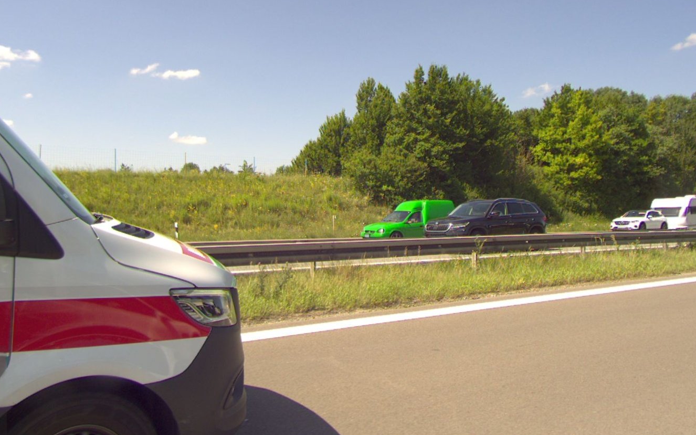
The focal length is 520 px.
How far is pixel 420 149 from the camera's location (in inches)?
1622

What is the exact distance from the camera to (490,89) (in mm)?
44785

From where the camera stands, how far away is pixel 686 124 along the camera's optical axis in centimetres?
6198

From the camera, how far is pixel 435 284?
8.45 metres

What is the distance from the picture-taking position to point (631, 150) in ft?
190

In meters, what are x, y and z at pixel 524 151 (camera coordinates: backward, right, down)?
(-52.63, 17.72, -6.30)

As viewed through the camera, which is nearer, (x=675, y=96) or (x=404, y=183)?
(x=404, y=183)

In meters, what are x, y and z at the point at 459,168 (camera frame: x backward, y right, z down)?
(-45.22, 9.78, -4.08)

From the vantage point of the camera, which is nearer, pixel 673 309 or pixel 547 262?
pixel 673 309

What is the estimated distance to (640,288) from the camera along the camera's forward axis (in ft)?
30.7

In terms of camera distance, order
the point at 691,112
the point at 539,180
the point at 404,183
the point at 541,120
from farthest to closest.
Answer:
the point at 691,112
the point at 541,120
the point at 539,180
the point at 404,183

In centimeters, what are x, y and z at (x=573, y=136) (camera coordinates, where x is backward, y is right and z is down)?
(-5356, 2276, -785)

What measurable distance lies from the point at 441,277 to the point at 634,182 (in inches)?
2284

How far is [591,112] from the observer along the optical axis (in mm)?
53274

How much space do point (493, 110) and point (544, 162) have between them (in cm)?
1251

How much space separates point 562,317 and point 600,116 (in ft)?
184

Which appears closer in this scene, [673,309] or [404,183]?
[673,309]

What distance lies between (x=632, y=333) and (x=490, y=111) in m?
43.0

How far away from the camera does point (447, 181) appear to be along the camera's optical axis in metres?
43.9

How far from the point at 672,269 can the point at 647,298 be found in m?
4.51

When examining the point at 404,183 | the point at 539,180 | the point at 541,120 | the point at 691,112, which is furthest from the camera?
the point at 691,112

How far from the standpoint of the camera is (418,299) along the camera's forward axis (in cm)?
776

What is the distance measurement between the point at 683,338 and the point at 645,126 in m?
62.3
